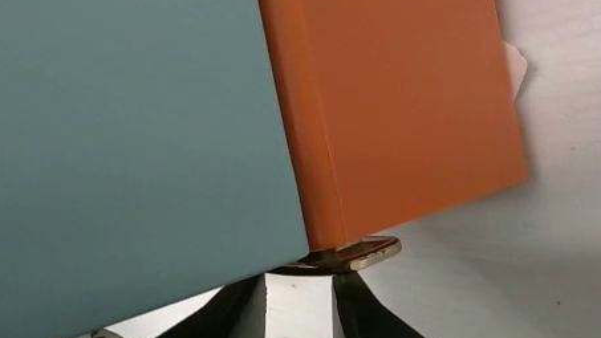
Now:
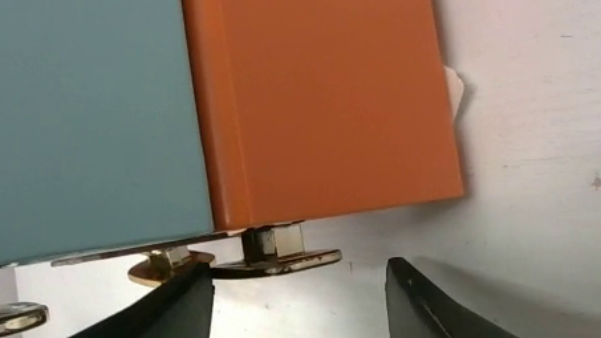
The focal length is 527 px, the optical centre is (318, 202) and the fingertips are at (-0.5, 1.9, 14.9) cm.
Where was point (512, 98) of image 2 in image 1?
[583, 77]
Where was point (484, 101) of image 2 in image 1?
[549, 79]
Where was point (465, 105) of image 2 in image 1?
[526, 83]
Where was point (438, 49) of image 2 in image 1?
[498, 25]
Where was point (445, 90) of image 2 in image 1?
[505, 69]
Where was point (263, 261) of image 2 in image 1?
[327, 259]
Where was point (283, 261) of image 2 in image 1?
[347, 259]
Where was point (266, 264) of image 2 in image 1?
[330, 262]
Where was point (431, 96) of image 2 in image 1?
[497, 77]
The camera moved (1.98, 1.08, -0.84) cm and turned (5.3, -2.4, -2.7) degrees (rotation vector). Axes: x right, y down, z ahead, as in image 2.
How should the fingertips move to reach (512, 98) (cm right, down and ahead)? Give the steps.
Match in image 1: (583, 77)
Lens distortion: small
Without the rotation = (583, 77) rotated by (-5.3, 2.4, 2.7) degrees = (611, 138)
Shift in x = 611 - 512 = 99 px
Pixels from centre = 611 - 318 = 293 px
Depth = (focal length * move right - pixels from centre * move ahead) / shift = (527 * 1.98 - 293 * (-0.84)) / 99 = (1043.46 - (-246.12)) / 99 = 1289.58 / 99 = 13.0 cm
Right of the camera = (x - centre x) * depth / focal length = (512 - 318) * 13.0 / 527 = 4.8 cm
Down from the camera = (y - centre y) * depth / focal length = (98 - 202) * 13.0 / 527 = -2.6 cm
From the fingertips = (right, down, depth) - fingertips = (4.8, -2.6, 13.0) - (-0.5, 1.9, 14.9) = (5.3, -4.5, -1.9) cm
Between the fingers? no
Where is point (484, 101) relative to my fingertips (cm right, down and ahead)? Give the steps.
Match in image 1: (549, 79)
Lens distortion: small
Without the rotation = (549, 79) rotated by (-5.3, 2.4, 2.7) degrees = (576, 139)
Shift in x = 576 - 484 = 92 px
Pixels from centre = 576 - 318 = 258 px
Depth = (focal length * move right - pixels from centre * move ahead) / shift = (527 * 1.98 - 258 * (-0.84)) / 92 = (1043.46 - (-216.72)) / 92 = 1260.18 / 92 = 13.7 cm
Right of the camera = (x - centre x) * depth / focal length = (484 - 318) * 13.7 / 527 = 4.3 cm
Down from the camera = (y - centre y) * depth / focal length = (101 - 202) * 13.7 / 527 = -2.6 cm
From the fingertips = (right, down, depth) - fingertips = (4.3, -2.6, 13.7) - (-0.5, 1.9, 14.9) = (4.8, -4.5, -1.2) cm
Between the fingers? no
